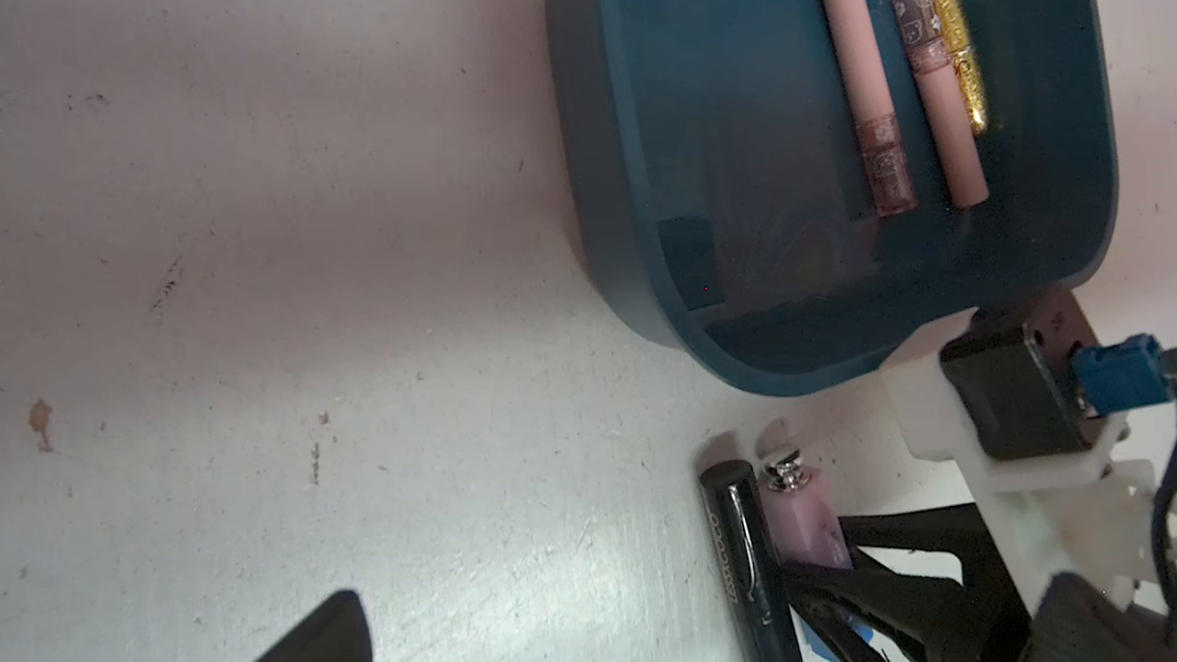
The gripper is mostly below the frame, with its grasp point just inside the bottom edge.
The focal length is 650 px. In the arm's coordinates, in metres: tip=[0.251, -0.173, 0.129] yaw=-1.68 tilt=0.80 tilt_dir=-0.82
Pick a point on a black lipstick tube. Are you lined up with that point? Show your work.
Black lipstick tube: at (751, 597)
Where the gripper would land, going straight down: (461, 481)
Gap right in the image ≈ 0.100 m
Gap up in the image ≈ -0.046 m
Image right, in the arm's axes = (cos(yaw), sin(yaw)) = (cos(-1.68), sin(-1.68)) = (-0.109, -0.994)
Image up, in the arm's axes = (-sin(yaw), cos(yaw)) = (0.994, -0.109)
Move = gap right × image right + gap up × image up = 0.100 × (-0.109, -0.994) + (-0.046) × (0.994, -0.109) = (-0.057, -0.094) m
Goal = tip + move = (0.251, -0.173) + (-0.057, -0.094) = (0.194, -0.267) m
Length of the move = √((-0.057)² + (-0.094)²) = 0.110 m
Lined up (within 0.02 m)? 0.110 ≥ 0.02, so no
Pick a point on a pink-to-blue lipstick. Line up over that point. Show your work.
Pink-to-blue lipstick: at (804, 524)
Where the gripper would land, going straight down: (461, 481)
Gap right in the image ≈ 0.119 m
Gap up in the image ≈ -0.024 m
Image right, in the arm's axes = (cos(yaw), sin(yaw)) = (cos(-1.68), sin(-1.68)) = (-0.109, -0.994)
Image up, in the arm's axes = (-sin(yaw), cos(yaw)) = (0.994, -0.109)
Move = gap right × image right + gap up × image up = 0.119 × (-0.109, -0.994) + (-0.024) × (0.994, -0.109) = (-0.037, -0.116) m
Goal = tip + move = (0.251, -0.173) + (-0.037, -0.116) = (0.214, -0.289) m
Length of the move = √((-0.037)² + (-0.116)²) = 0.122 m
Lined up before the move (within 0.02 m)? 0.122 ≥ 0.02, so no
